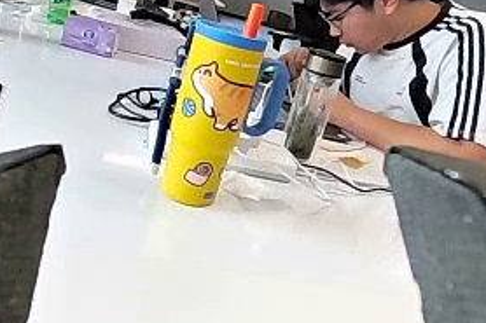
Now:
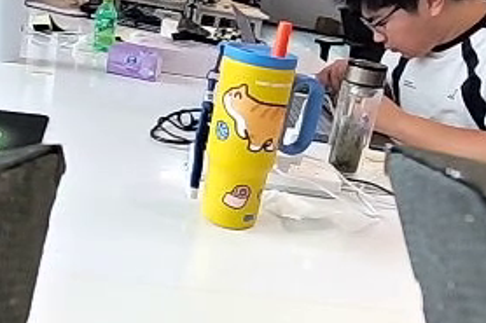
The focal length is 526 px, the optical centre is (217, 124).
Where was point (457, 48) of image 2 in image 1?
[407, 47]
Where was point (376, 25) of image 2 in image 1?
[333, 19]
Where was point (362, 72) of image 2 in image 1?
[322, 61]
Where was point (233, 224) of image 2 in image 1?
[192, 201]
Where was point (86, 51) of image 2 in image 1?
[39, 22]
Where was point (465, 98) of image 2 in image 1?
[412, 95]
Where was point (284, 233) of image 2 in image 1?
[241, 212]
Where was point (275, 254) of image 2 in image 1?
[233, 231]
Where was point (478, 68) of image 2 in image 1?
[425, 68]
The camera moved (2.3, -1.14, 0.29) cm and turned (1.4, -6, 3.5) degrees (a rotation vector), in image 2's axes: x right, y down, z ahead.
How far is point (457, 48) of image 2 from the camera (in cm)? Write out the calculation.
Same point in image 1: (407, 47)
Lens distortion: small
With the camera's turn undone = (407, 47) rotated by (-1.4, 6, -3.5) degrees = (466, 43)
Shift in x = 466 - 457 = 9 px, too small to triangulate
Depth ≈ 108.8 cm
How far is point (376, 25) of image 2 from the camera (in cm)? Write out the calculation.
Same point in image 1: (333, 19)
Lens distortion: small
With the camera's turn undone = (333, 19) rotated by (-1.4, 6, -3.5) degrees = (385, 21)
Shift in x = 385 - 376 = 9 px, too small to triangulate
Depth ≈ 111.5 cm
